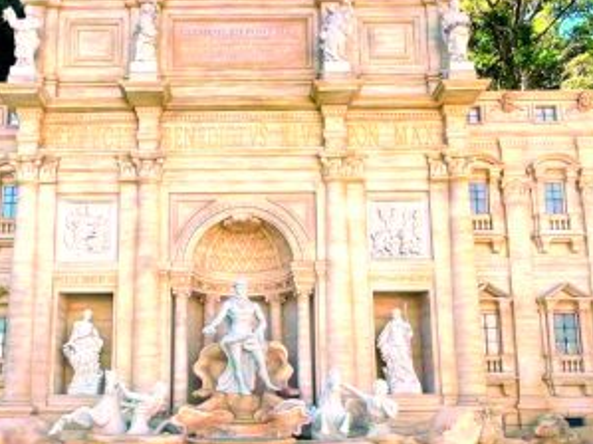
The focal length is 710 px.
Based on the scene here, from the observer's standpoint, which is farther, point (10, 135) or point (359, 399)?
point (10, 135)

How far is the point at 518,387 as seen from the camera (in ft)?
60.7

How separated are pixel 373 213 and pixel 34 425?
9.63 m

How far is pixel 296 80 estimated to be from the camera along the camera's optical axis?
18741 mm

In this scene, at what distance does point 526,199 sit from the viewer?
19688 mm

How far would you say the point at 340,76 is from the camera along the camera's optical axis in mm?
18189

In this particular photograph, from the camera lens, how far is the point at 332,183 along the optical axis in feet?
59.8

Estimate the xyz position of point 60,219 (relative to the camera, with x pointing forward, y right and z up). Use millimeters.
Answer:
(17844, -6105, 78)

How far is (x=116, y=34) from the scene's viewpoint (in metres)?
19.0

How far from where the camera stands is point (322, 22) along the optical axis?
19.0 metres

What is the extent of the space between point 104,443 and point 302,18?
40.4 feet

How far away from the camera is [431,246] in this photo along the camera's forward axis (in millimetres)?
18356

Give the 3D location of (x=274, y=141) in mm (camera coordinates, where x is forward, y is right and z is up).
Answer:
(18626, -604, 2115)

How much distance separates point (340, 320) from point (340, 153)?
13.9 ft

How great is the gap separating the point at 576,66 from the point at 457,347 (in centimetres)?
2413

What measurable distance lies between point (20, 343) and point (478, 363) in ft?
36.3

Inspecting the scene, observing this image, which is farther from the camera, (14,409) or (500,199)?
(500,199)

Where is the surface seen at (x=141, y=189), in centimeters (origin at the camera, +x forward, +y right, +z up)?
(1790, -399, 84)

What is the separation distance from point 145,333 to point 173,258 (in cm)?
201

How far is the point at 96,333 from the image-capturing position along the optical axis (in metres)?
17.5

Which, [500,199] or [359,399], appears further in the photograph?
[500,199]
